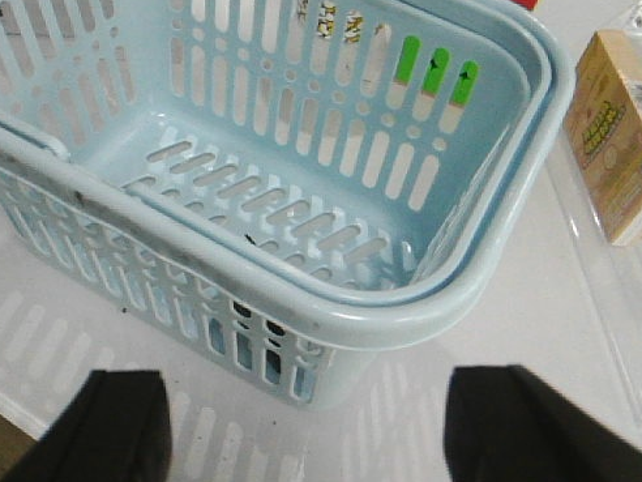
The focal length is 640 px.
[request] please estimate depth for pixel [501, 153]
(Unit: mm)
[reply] around 300 millimetres
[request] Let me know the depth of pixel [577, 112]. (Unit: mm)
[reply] around 552 millimetres
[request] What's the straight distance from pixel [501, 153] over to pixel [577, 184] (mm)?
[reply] around 276 millimetres
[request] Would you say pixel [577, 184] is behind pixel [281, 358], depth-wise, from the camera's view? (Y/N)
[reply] Y
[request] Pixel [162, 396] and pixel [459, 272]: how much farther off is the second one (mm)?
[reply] around 144 millimetres
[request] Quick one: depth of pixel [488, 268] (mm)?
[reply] around 257 millimetres
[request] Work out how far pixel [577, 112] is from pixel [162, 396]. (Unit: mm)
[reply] around 522 millimetres
